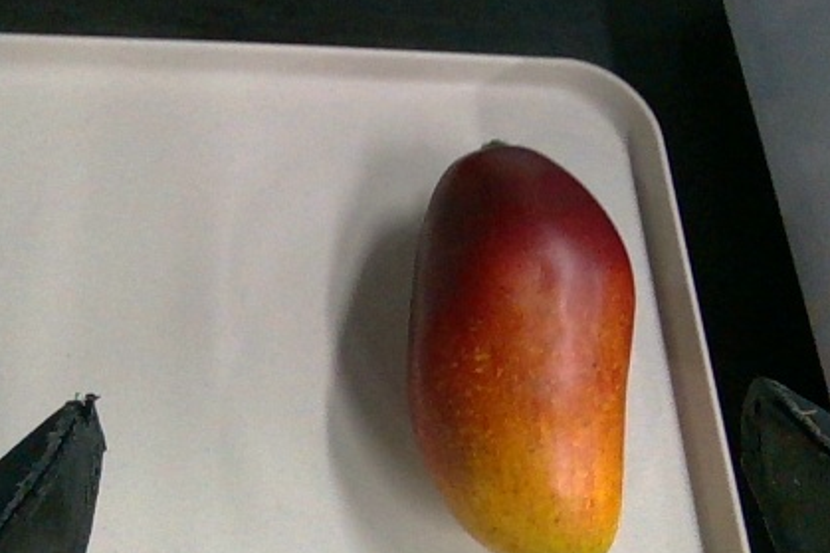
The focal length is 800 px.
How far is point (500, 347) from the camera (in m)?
0.201
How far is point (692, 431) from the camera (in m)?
0.250
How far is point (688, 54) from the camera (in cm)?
31.9
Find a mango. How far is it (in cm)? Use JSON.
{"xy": [523, 294], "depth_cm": 20.6}
